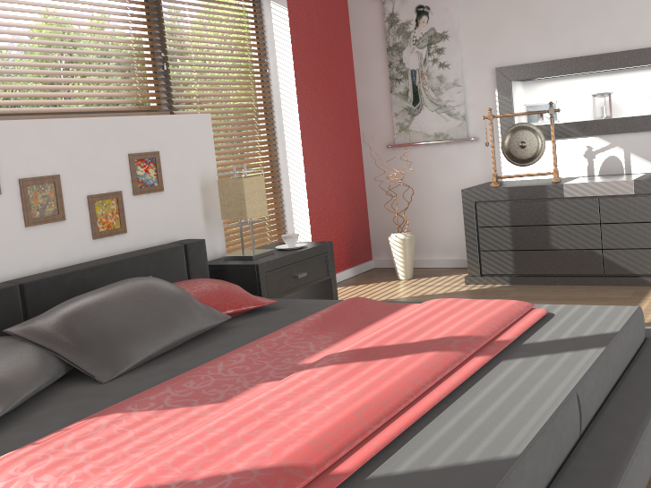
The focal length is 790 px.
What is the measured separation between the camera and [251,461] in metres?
1.65

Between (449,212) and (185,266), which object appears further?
(449,212)

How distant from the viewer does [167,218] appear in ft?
13.3

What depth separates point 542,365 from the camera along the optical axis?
222 cm

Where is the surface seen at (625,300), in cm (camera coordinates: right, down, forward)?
(159, 30, 416)

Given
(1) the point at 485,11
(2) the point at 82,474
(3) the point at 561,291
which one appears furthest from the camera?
(1) the point at 485,11

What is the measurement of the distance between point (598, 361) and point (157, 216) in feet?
7.97

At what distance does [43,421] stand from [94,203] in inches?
62.1

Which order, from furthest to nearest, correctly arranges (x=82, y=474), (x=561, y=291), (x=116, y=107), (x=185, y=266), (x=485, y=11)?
(x=485, y=11), (x=561, y=291), (x=116, y=107), (x=185, y=266), (x=82, y=474)

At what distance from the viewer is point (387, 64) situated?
5.69 m

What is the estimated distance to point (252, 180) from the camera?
13.6 ft

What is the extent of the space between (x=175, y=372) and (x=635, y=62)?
3590mm

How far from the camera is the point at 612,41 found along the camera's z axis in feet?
15.9

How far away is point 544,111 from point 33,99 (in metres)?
2.93

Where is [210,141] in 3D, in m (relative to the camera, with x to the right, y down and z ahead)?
(-0.62, -0.55, 4.33)

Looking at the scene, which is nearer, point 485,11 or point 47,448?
point 47,448

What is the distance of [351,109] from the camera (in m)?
5.80

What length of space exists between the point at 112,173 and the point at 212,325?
110 cm

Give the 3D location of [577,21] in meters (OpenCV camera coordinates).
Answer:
(1.60, -1.42, 4.94)

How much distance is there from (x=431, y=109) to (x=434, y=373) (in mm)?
3688

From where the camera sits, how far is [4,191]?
3.27 m

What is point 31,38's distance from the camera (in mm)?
3783

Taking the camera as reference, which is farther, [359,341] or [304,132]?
[304,132]
